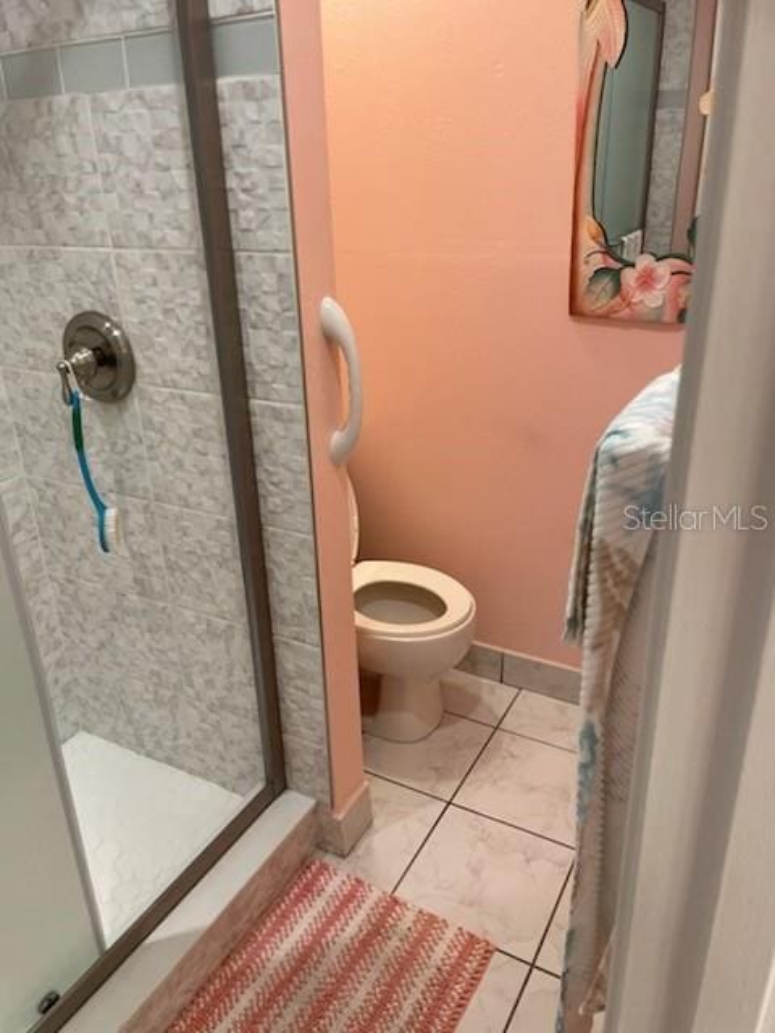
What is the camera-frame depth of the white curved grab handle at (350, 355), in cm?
137.3
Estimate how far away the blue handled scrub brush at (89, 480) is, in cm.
164.4
